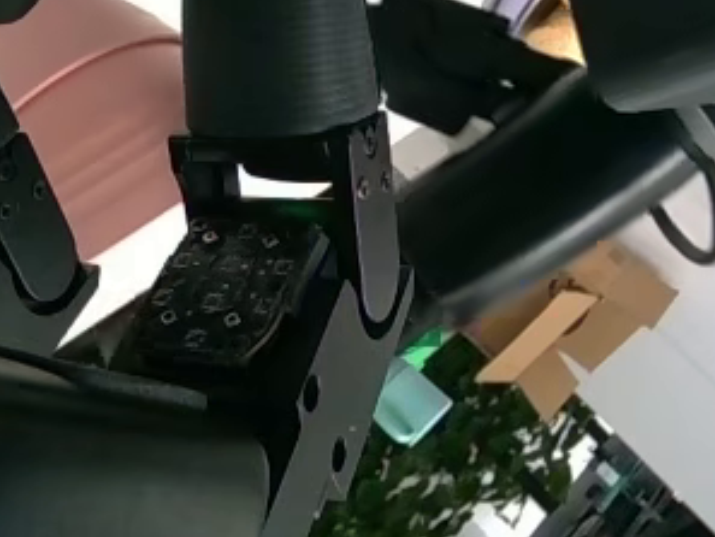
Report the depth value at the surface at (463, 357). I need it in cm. 250.2
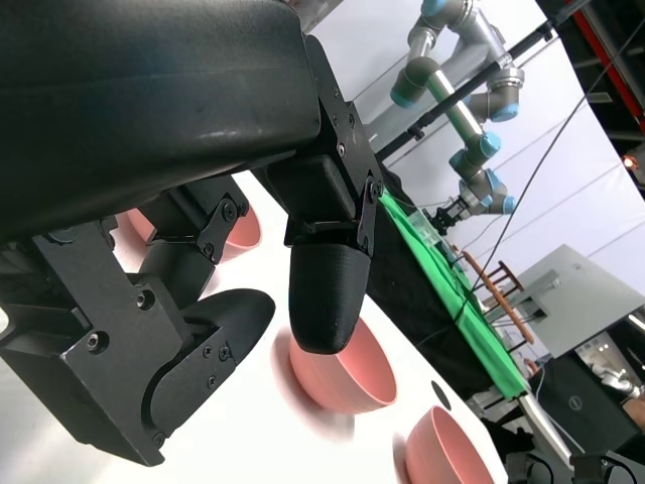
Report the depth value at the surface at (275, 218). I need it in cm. 60.2
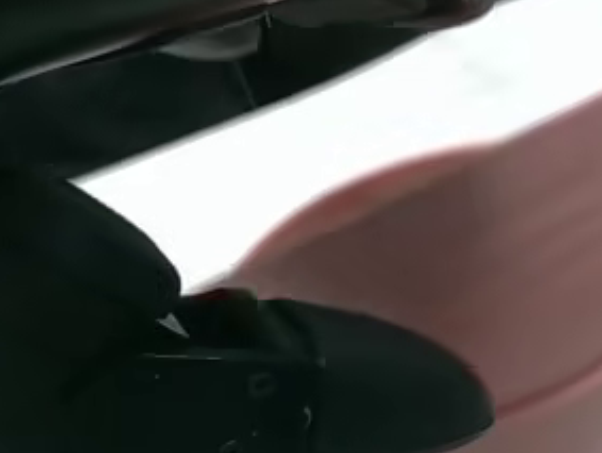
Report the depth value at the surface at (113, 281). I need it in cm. 9.8
